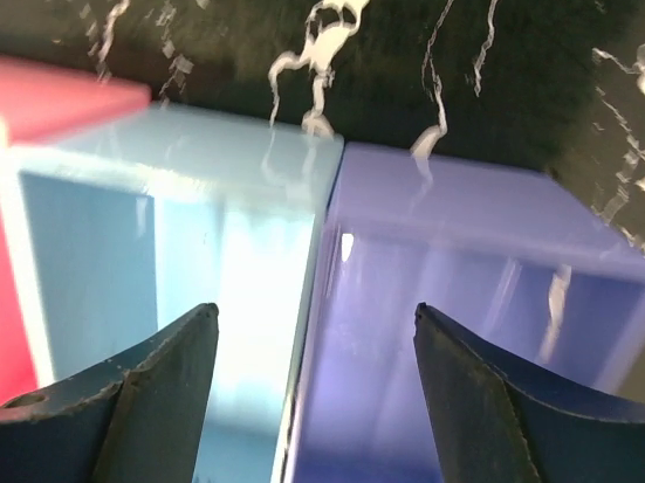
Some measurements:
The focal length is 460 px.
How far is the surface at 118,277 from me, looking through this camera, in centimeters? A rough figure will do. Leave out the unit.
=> 17
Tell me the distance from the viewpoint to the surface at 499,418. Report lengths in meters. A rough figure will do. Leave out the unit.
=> 0.08
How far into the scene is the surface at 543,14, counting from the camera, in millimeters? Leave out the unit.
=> 140
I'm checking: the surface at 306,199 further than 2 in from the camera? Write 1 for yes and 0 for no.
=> 1
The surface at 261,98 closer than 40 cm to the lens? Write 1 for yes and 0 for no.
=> 1
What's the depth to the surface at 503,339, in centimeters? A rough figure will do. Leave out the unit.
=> 17
